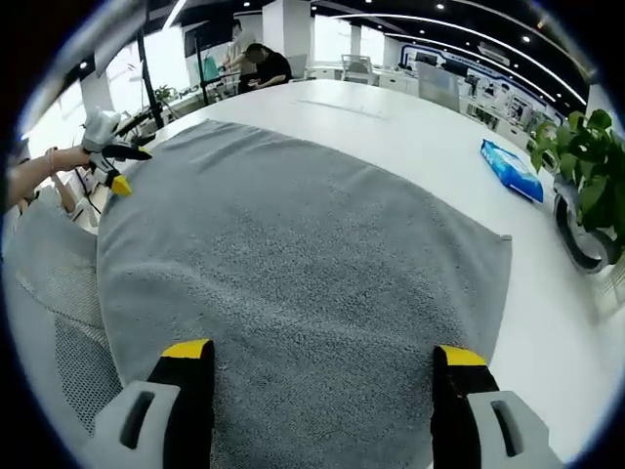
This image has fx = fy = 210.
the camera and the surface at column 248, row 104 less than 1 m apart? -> Yes
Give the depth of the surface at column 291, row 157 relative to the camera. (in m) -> 0.241 m
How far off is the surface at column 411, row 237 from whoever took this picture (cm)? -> 15.9 cm
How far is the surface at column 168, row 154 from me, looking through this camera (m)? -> 0.303 m
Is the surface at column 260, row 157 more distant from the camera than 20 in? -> No
